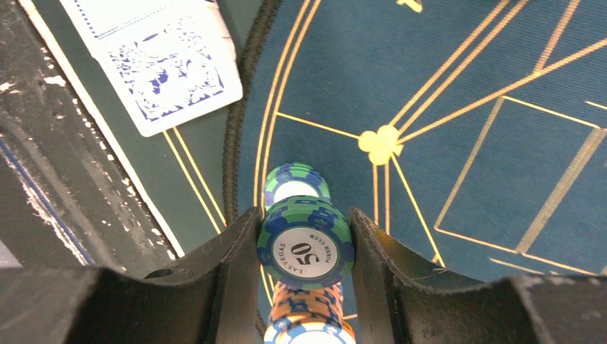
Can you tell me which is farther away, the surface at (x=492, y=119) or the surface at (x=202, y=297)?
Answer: the surface at (x=492, y=119)
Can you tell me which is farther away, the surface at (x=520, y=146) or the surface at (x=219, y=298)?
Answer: the surface at (x=520, y=146)
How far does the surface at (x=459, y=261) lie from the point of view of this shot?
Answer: 21.0 centimeters
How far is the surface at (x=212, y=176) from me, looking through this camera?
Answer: 20.0 centimeters
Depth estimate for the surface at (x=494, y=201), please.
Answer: 19.3 centimeters
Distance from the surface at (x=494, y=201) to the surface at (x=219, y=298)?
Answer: 20.4 centimeters
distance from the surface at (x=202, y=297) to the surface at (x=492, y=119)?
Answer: 18.8 centimeters
